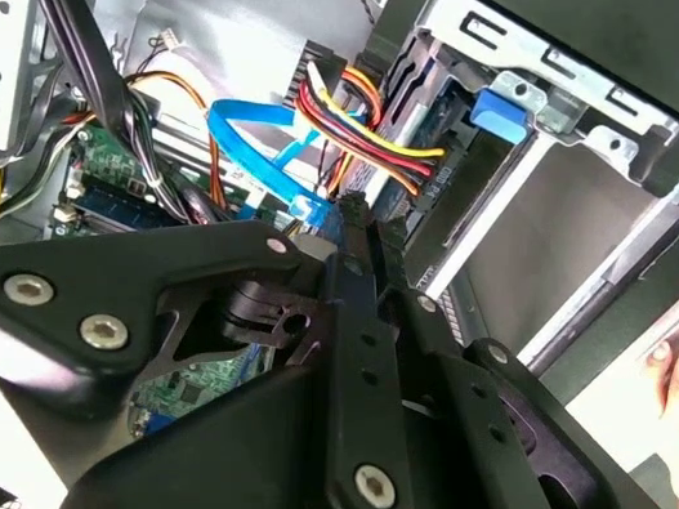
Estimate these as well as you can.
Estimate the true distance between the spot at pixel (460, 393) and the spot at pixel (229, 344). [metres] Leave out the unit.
0.05
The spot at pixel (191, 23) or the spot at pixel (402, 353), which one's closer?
spot at pixel (402, 353)
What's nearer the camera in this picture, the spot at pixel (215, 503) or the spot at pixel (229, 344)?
spot at pixel (215, 503)
